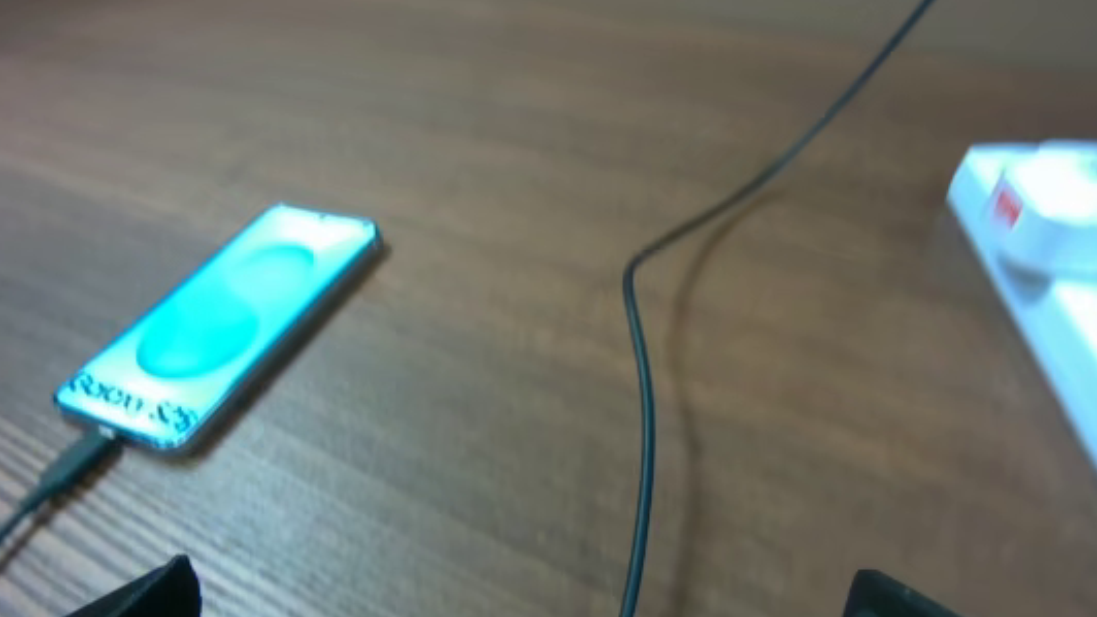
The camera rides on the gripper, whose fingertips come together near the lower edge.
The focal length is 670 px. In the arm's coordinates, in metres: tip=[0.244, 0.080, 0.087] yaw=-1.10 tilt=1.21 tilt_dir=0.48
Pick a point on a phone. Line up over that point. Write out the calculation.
Phone: at (153, 386)
Spot straight below the gripper: below the image
Error right in the image: about -0.145 m
Error up in the image: about 0.130 m
Image right, in the arm's axes = (cos(yaw), sin(yaw)) = (cos(-1.10), sin(-1.10)) = (0.454, -0.891)
Image up, in the arm's axes = (-sin(yaw), cos(yaw)) = (0.891, 0.454)
Move = error right * image right + error up * image up = -0.145 * (0.454, -0.891) + 0.130 * (0.891, 0.454) = (0.050, 0.188) m
Goal = tip + move = (0.244, 0.080) + (0.050, 0.188) = (0.294, 0.268) m
Length of the move = sqrt(0.050^2 + 0.188^2) = 0.195 m
Lined up to begin with (within 0.02 m)? 0.195 >= 0.02, so no
